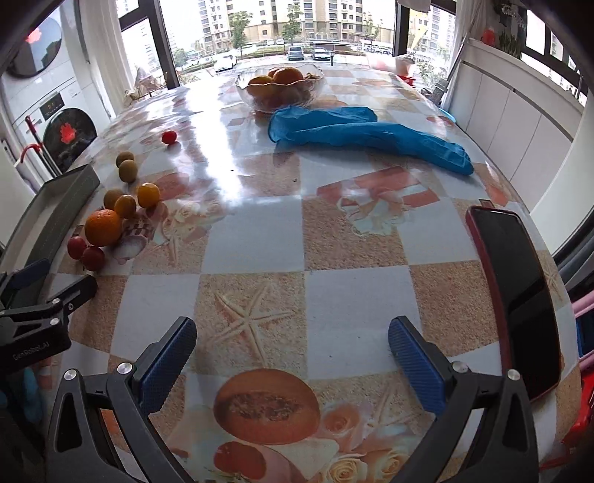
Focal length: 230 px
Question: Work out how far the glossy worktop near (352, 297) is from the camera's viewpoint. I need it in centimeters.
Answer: 12.5cm.

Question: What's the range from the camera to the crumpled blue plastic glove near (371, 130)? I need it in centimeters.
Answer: 18.8cm.

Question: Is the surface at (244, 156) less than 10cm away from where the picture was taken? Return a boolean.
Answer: False

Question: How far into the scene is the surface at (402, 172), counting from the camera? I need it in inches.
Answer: 7.2in.

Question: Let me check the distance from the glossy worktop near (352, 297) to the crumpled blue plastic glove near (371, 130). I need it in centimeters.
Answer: 16.3cm.

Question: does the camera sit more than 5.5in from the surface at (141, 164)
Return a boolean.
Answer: True

